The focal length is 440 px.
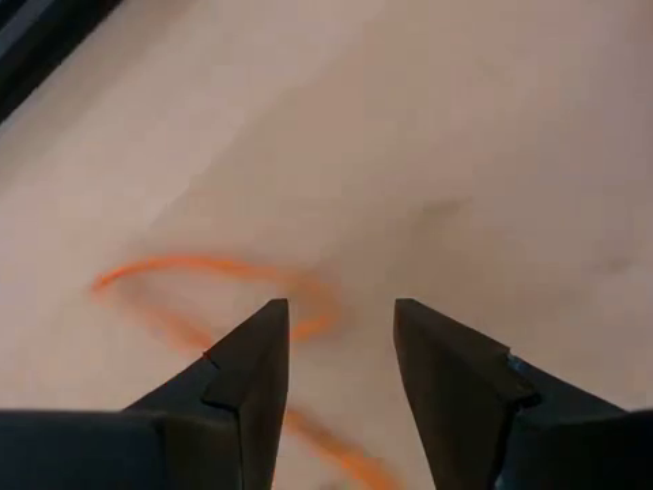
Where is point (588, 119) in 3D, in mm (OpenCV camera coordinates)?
(76, -37, 133)

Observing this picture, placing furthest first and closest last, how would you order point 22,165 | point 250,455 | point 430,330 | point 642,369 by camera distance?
point 22,165, point 642,369, point 430,330, point 250,455

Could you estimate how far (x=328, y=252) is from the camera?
0.14 meters

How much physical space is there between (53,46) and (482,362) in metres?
0.17

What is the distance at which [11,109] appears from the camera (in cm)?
15.3

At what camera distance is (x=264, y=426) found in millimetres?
73

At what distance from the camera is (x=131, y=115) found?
149mm

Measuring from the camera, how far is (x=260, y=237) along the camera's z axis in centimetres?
14.5

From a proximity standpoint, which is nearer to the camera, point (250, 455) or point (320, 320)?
point (250, 455)

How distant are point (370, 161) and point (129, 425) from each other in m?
0.12

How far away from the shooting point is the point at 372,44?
0.14 metres

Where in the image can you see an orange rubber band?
(203, 294)

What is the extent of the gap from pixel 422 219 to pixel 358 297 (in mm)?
32

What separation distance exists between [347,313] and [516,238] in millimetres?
56

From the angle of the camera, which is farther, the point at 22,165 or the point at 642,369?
the point at 22,165

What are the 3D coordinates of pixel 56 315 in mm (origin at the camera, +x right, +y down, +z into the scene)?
(-99, 26, 155)

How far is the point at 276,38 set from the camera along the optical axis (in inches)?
5.62

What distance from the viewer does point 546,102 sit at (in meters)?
0.13
